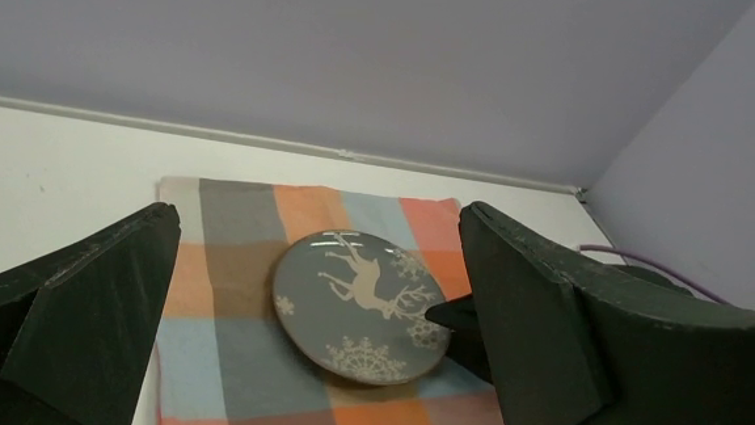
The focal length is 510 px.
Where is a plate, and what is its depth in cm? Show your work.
Location: (351, 295)
Edges: (273, 278), (449, 336)
Apparent span = sqrt((449 - 273)^2 + (336 - 278)^2) = 185 px
Physical span: about 21.6 cm
Distance from the camera = focal length * physical span / apparent span = 510 * 21.6 / 185 = 59.5 cm
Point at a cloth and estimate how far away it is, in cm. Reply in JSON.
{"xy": [244, 398], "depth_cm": 47.3}
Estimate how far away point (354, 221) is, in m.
0.720
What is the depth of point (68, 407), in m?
0.090
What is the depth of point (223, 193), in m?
0.672
